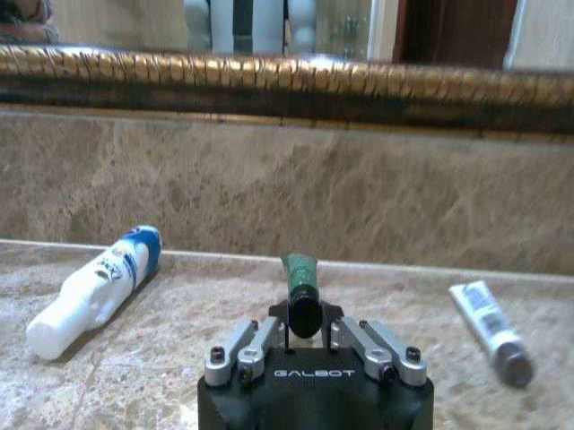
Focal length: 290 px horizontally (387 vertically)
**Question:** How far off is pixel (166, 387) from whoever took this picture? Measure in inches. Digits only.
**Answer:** 8.0

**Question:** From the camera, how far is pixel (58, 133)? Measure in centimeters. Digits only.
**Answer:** 34.7

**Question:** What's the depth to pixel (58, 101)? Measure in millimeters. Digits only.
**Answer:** 341

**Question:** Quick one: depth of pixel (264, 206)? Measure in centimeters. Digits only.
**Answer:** 35.7

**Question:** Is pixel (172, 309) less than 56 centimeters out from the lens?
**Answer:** Yes

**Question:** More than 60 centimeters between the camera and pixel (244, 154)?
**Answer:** No

